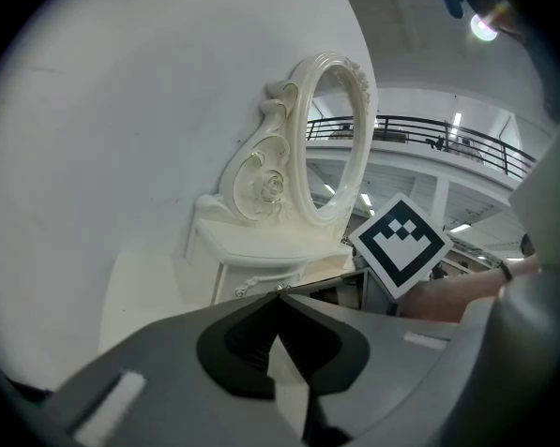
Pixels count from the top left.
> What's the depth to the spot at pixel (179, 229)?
Estimated at 0.223 metres.
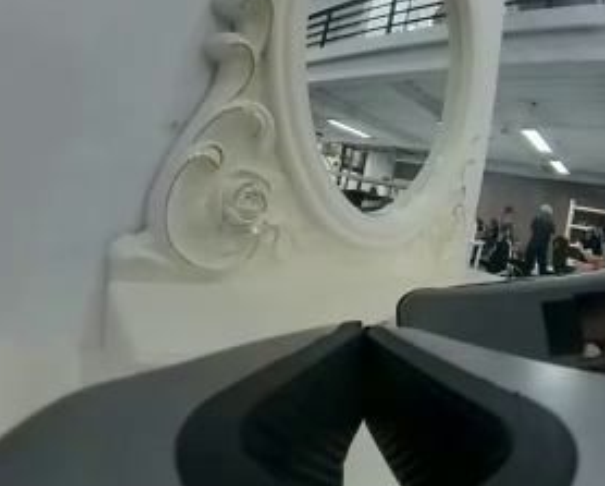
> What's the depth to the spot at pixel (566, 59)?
Estimated at 1.898 metres.
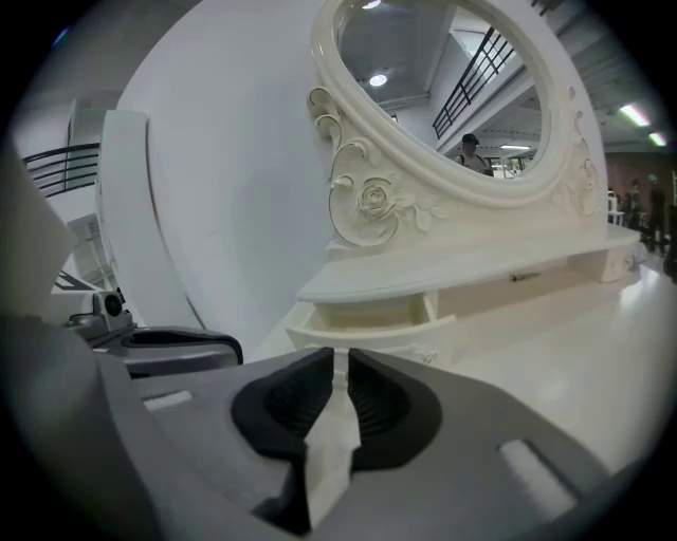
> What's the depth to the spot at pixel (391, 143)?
Estimated at 0.198 metres.
